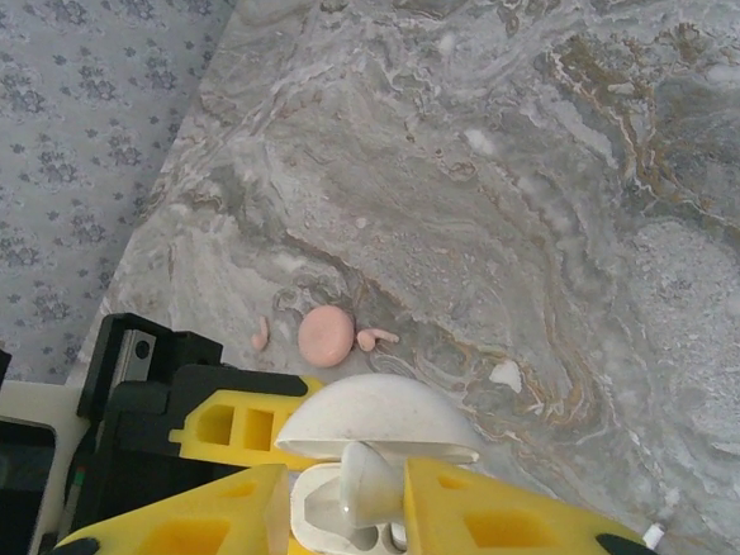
### If the screen darkens row by row starting at the top, which of the white fleck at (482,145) or the pink round disc goes dark first?
the white fleck

### From which side of the photo should a sideways-moving cover start so that the white fleck stays visible longer than the pink round disc, left or right?
left

### Taking x as the pixel column, increasing rightward, which object would argmax over x return: the pink round disc or the white fleck?
the white fleck

